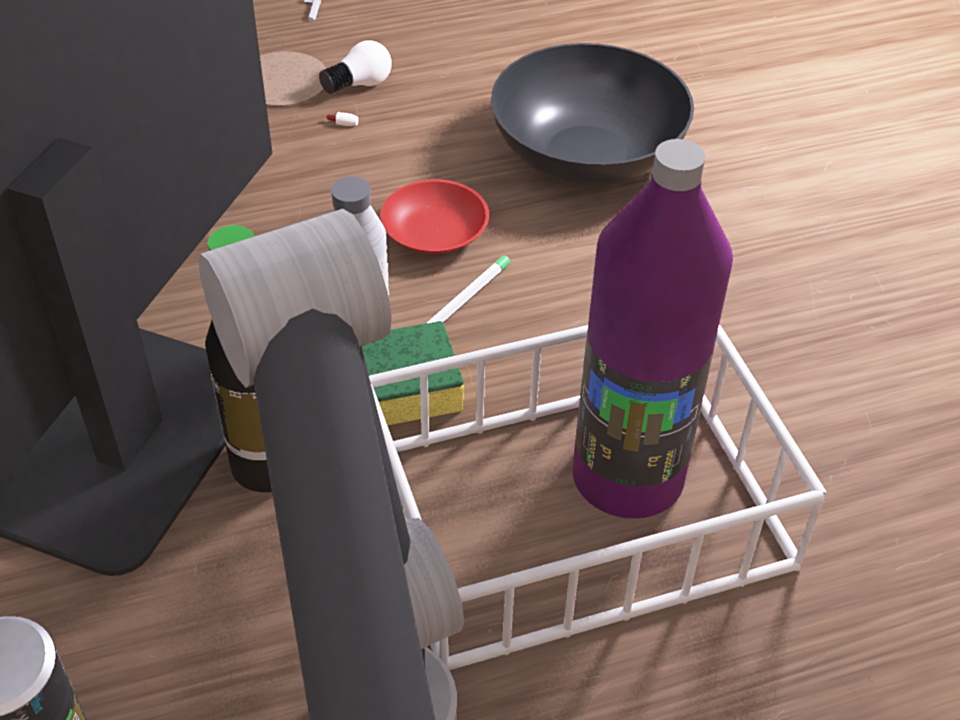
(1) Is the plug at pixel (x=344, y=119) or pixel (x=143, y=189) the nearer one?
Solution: Pixel (x=143, y=189)
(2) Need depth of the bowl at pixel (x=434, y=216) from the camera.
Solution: 119.5 centimeters
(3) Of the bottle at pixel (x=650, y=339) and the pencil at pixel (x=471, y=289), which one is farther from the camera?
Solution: The pencil
